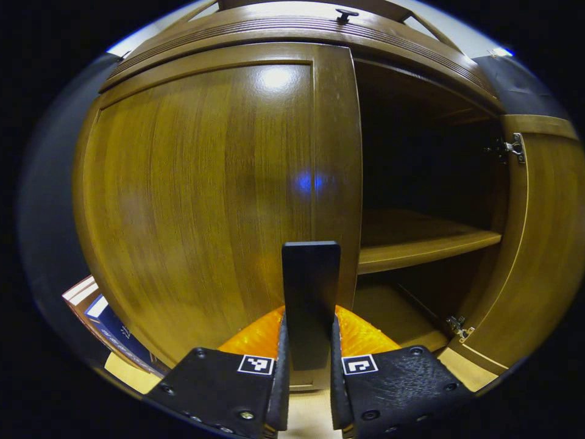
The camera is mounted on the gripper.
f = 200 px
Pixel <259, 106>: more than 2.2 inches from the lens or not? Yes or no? Yes.
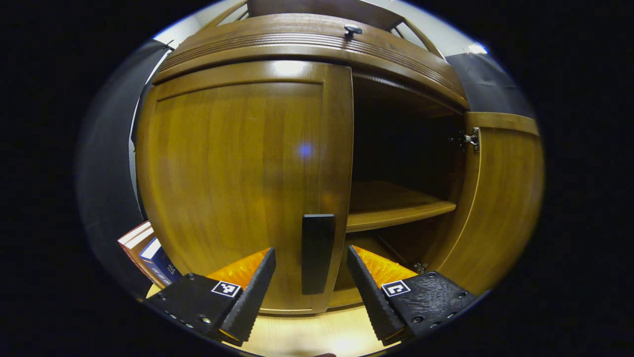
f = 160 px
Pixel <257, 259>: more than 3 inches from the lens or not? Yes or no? Yes.
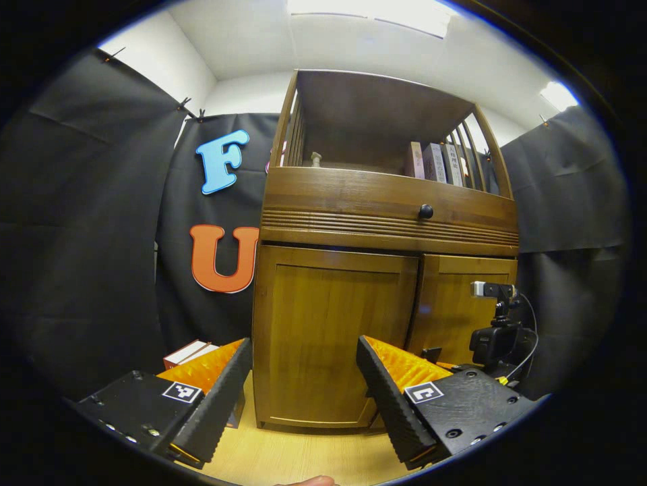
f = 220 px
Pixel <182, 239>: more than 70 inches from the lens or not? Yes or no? No.
